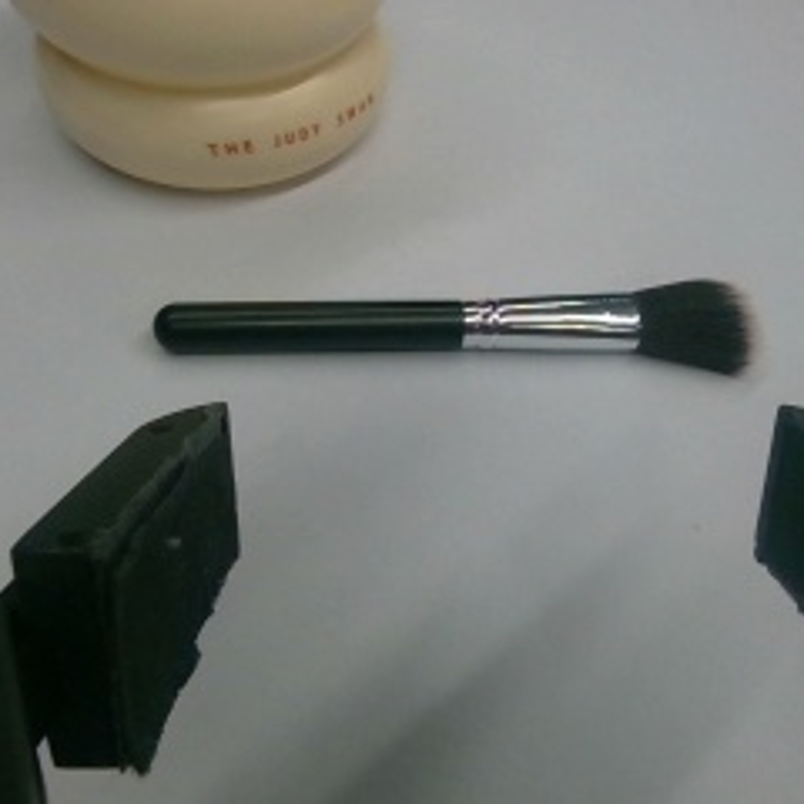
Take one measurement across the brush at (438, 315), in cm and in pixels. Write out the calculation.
True span: about 14.8 cm
Edges: (166, 306), (748, 327)
Span in pixels = sqrt((748 - 166)^2 + (327 - 306)^2) = 582 px
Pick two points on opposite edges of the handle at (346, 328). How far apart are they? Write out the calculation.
True span: about 7.3 cm
Edges: (155, 328), (460, 328)
Span in pixels = 460 - 155 = 305 px
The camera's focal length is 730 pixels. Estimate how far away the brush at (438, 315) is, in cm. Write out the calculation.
Distance = focal length * true span / span in pixels = 730 * 14.8 / 582 = 18.6 cm
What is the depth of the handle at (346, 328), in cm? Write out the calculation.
Distance = focal length * true span / span in pixels = 730 * 7.3 / 305 = 17.5 cm
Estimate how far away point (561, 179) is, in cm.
23.2
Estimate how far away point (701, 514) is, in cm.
16.7
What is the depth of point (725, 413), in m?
0.184
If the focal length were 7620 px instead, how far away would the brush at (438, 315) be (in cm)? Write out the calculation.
Distance = focal length * true span / span in pixels = 7620 * 14.8 / 582 = 193.8 cm
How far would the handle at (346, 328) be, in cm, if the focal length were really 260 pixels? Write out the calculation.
Distance = focal length * true span / span in pixels = 260 * 7.3 / 305 = 6.2 cm
